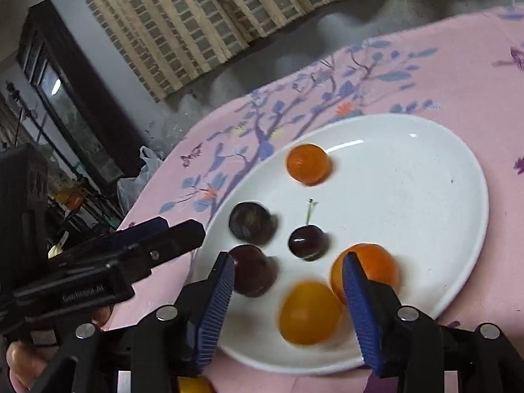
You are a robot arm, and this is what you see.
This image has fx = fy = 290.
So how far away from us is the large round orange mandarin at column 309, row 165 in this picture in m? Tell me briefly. It's roughly 0.288 m from the lens.
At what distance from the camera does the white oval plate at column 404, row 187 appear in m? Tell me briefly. Close to 0.232 m.
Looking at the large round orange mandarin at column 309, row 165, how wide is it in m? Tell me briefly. I'd put it at 0.045 m.
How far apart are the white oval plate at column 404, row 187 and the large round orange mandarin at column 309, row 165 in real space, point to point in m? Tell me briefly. roughly 0.099 m
